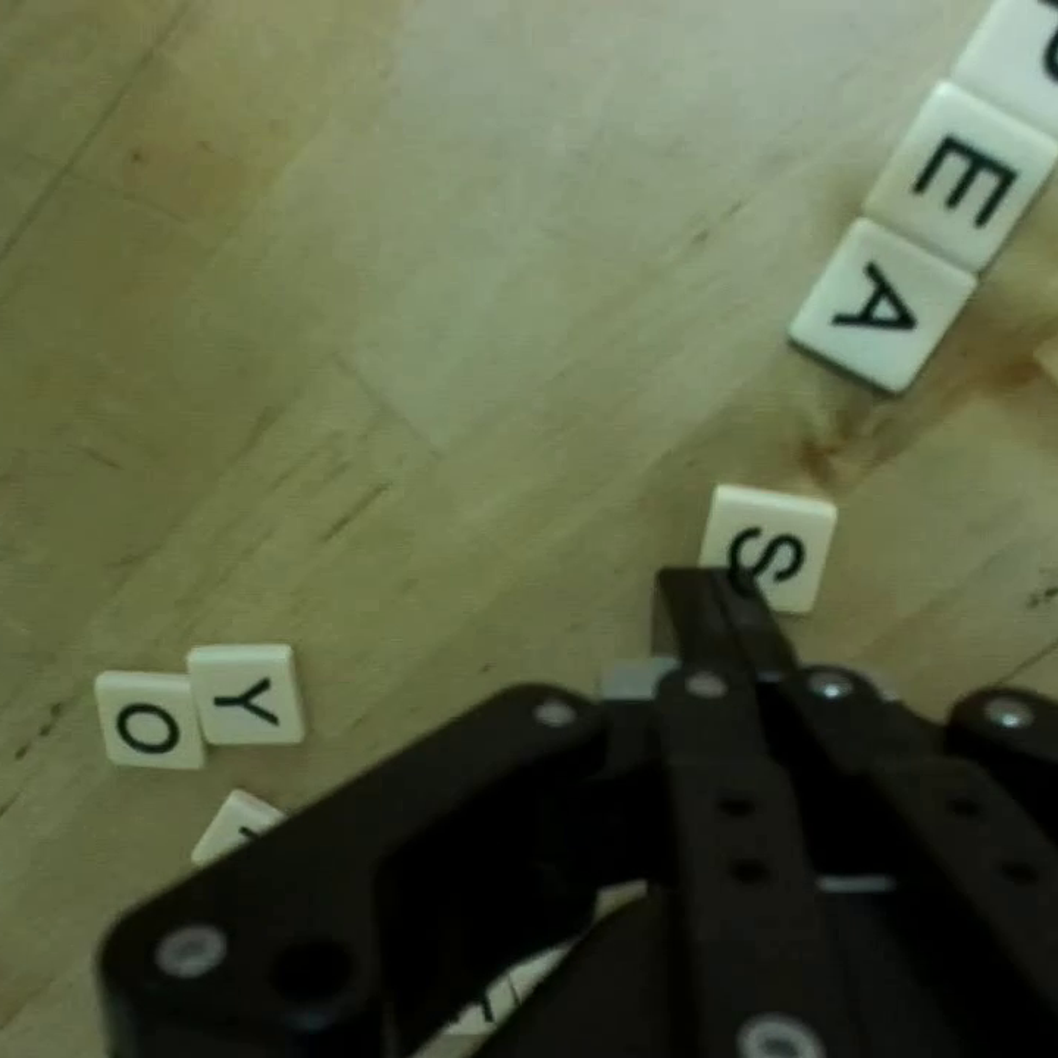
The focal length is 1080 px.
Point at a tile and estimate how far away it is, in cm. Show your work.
Position in the image: (891, 291)
Endpoints: (844, 369), (918, 247)
Span in the image = sqrt((918 - 844)^2 + (369 - 247)^2) = 143 px
Real span: about 1.9 cm
Depth = focal length * real span / span in the image = 1080 * 1.9 / 143 = 14.3 cm
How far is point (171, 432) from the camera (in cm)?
17.6
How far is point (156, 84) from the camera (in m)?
0.153
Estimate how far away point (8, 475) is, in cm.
18.3
